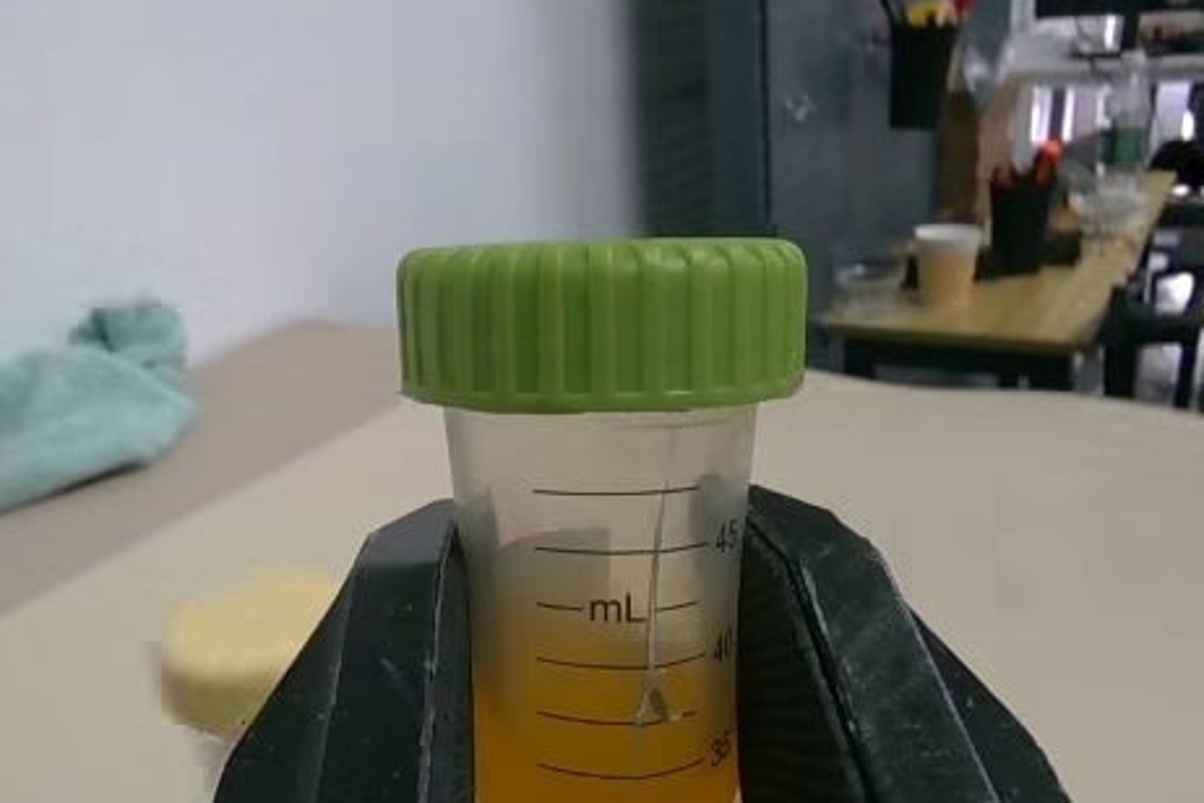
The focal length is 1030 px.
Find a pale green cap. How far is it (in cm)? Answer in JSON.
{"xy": [527, 327], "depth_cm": 7.1}
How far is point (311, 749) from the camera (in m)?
0.064
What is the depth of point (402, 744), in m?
0.064
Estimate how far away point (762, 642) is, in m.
0.079
